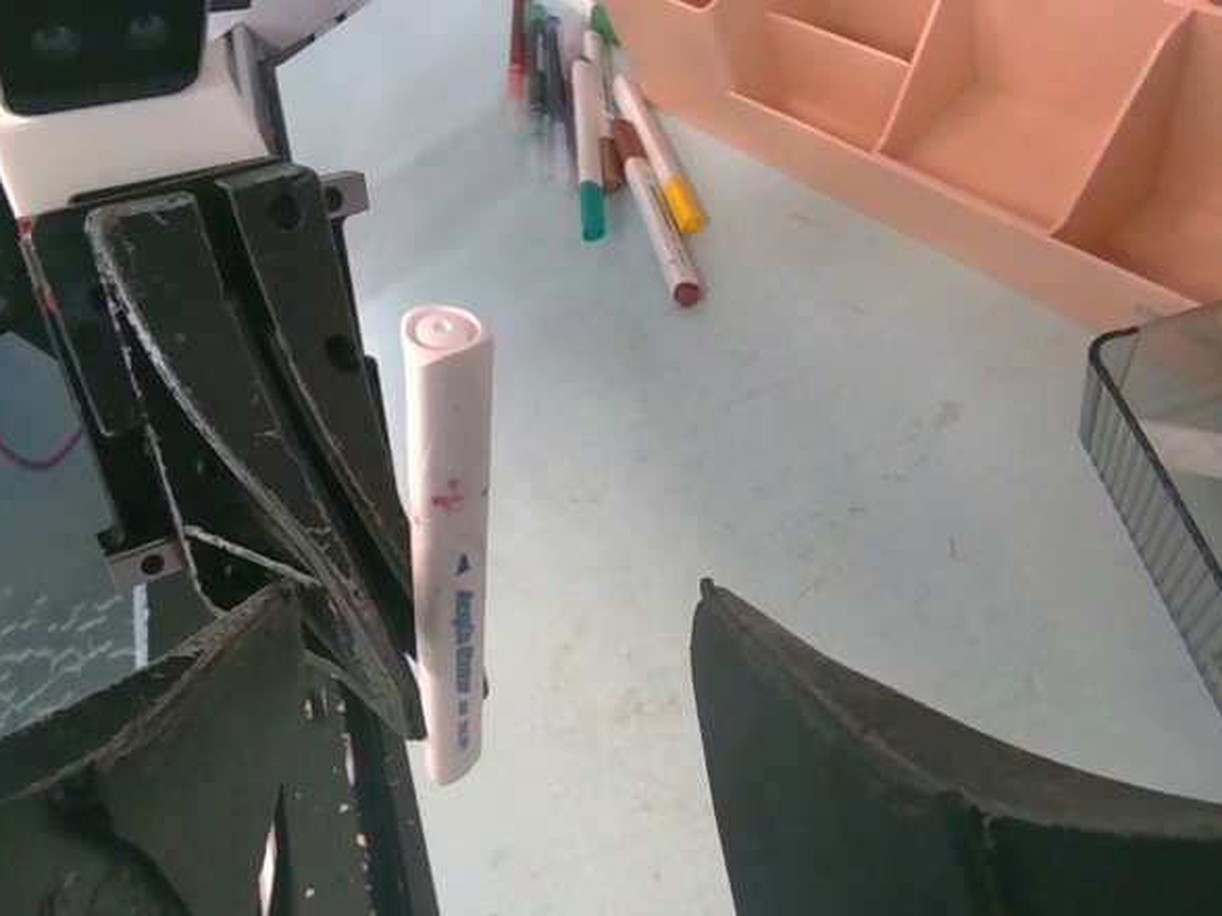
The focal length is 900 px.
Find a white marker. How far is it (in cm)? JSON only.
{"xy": [444, 342], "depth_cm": 11.4}
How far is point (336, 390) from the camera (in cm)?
19.8
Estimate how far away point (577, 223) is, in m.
0.48
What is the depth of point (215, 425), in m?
0.19
